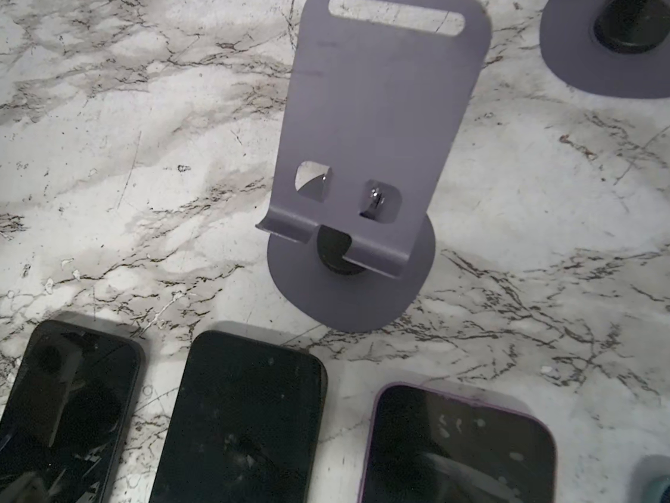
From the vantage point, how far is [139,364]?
194 mm

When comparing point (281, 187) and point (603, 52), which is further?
point (603, 52)

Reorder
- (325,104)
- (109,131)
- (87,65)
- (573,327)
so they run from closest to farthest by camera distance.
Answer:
(325,104) → (573,327) → (109,131) → (87,65)

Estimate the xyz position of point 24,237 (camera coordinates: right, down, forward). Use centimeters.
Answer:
(-20.3, -1.0, 22.8)

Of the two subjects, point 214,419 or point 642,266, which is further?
point 642,266

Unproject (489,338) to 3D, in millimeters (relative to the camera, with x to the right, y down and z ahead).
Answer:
(70, 39, 209)

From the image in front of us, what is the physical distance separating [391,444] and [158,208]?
0.178 meters

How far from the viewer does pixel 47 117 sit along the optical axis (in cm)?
26.3

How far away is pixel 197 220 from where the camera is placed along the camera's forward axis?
0.233 meters

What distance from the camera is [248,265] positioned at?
0.222 m

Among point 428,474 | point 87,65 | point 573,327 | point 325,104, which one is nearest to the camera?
point 325,104

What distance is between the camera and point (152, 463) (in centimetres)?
18.5

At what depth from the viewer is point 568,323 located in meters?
0.213

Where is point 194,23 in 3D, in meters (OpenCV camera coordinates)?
(-0.106, -0.157, 0.291)

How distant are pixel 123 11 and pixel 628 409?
0.390 metres

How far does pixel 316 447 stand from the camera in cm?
18.3

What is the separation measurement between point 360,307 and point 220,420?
8.8cm

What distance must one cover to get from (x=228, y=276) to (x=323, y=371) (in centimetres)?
7.3

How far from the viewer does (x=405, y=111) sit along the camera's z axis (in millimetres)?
146

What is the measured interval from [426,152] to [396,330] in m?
0.092

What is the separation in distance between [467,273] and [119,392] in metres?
0.188

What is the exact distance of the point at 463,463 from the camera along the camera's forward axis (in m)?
0.180

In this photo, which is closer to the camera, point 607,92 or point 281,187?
point 281,187
